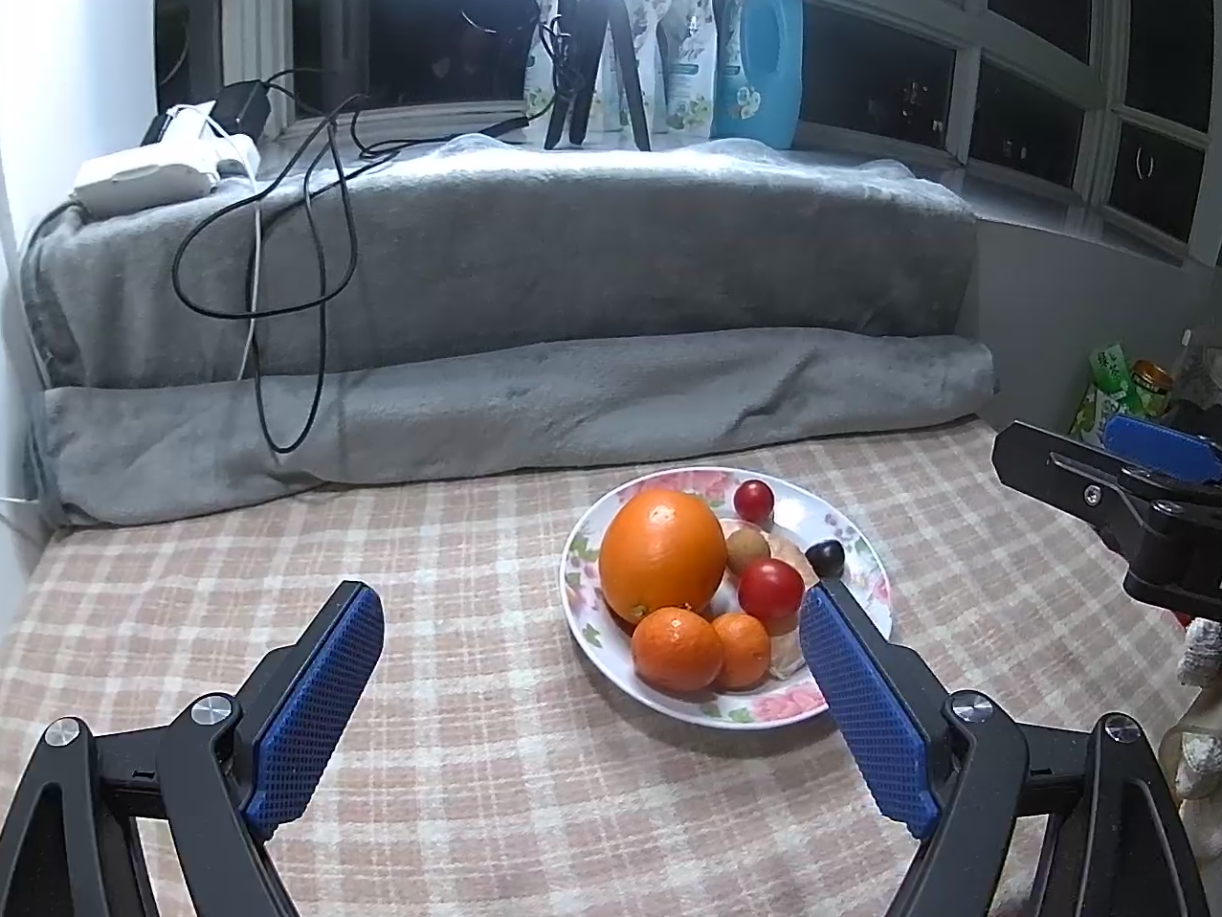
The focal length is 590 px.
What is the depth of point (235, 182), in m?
0.354
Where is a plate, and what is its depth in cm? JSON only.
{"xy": [781, 704], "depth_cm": 23.6}
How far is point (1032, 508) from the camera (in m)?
0.378
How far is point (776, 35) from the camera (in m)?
0.594
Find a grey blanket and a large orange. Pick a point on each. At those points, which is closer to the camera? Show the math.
Grey blanket: pixel (536, 310), depth ≈ 40.9 cm
Large orange: pixel (663, 544), depth ≈ 27.1 cm
Compare the depths: 27.1 < 40.9
Closer: large orange
